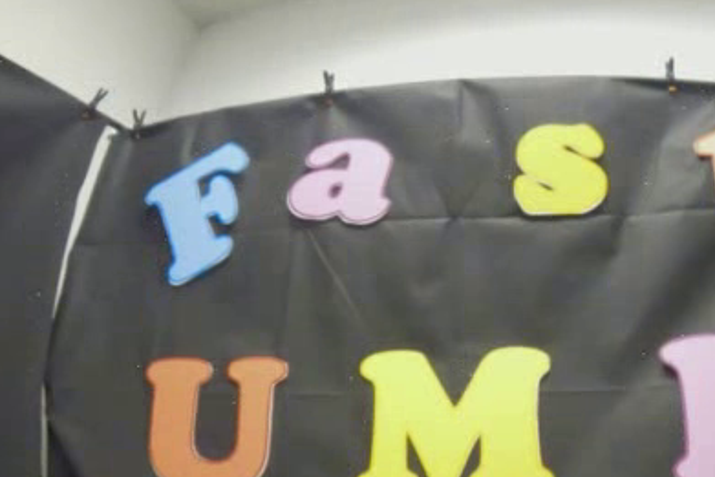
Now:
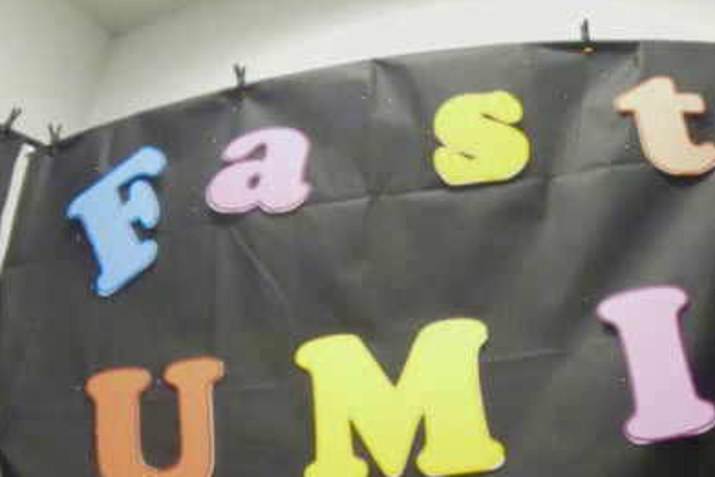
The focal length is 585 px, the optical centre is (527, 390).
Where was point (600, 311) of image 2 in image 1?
[662, 353]
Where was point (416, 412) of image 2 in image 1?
[472, 433]
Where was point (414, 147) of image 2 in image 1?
[495, 172]
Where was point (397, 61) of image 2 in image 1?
[484, 83]
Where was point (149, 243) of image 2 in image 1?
[225, 239]
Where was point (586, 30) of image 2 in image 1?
[670, 68]
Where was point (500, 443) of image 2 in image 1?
[551, 471]
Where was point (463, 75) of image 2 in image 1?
[548, 105]
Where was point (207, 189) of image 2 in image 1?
[288, 192]
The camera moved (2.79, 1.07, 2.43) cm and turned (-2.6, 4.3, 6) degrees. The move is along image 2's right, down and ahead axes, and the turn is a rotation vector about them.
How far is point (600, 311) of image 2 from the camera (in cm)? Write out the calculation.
Same point in image 1: (662, 353)
Lens distortion: too large to triangulate
Depth by eye ≈ 105.8 cm
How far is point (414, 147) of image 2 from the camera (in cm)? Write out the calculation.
Same point in image 1: (495, 172)
Lens distortion: too large to triangulate
Depth by eye ≈ 113.4 cm
